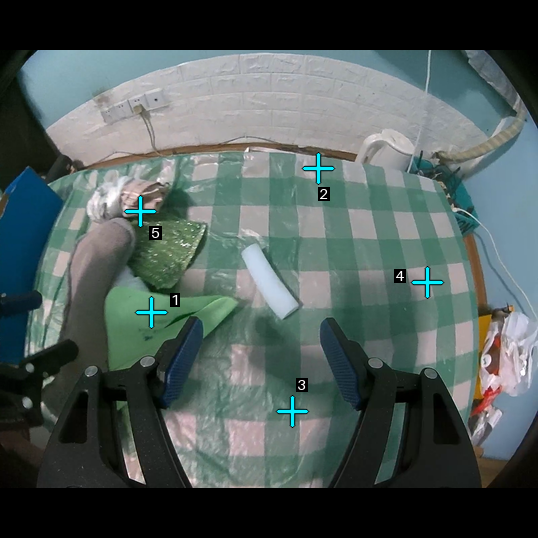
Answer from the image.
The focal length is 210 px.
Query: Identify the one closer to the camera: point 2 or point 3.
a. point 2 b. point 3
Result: b
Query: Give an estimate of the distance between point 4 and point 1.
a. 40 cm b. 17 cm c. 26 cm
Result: c
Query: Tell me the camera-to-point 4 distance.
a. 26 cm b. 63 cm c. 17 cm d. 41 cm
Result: c
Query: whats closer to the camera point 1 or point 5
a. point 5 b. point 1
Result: b
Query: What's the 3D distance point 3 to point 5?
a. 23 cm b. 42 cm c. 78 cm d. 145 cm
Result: a
